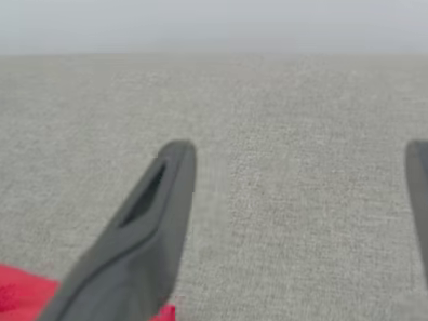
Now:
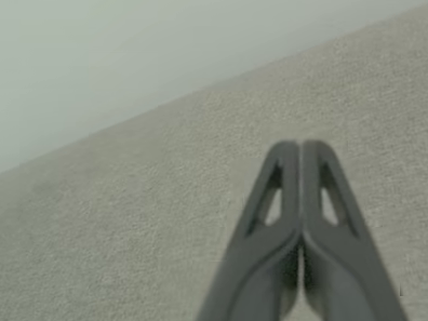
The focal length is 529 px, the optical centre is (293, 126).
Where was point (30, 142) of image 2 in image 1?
out of view
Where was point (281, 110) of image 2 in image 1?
[227, 116]
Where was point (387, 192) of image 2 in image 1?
[307, 252]
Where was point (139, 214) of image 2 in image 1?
[44, 175]
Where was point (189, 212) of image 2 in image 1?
[99, 194]
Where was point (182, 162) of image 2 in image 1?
[107, 133]
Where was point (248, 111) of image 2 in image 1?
[192, 103]
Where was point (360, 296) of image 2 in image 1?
on the gripper
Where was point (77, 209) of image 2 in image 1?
out of view
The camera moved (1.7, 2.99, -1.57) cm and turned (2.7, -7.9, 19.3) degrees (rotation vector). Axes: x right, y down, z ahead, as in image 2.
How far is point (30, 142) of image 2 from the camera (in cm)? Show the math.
Match in image 1: out of view, so can't triangulate
Depth ≈ 82.5 cm
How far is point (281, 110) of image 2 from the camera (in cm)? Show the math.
Match in image 1: (227, 116)
Lens distortion: small
With the camera's turn undone = (227, 116) rotated by (-2.7, 7.9, -19.3) degrees = (303, 151)
Shift in y = 151 − 110 = 41 px
Pixels from centre = 151 − 126 = 25 px
Depth = (focal length × move down − pixels from centre × move ahead) / shift = (529 × 2.99 − 25 × (-1.57)) / 41 = (1581.71 − (-39.25)) / 41 = 1620.96 / 41 = 39.5 cm
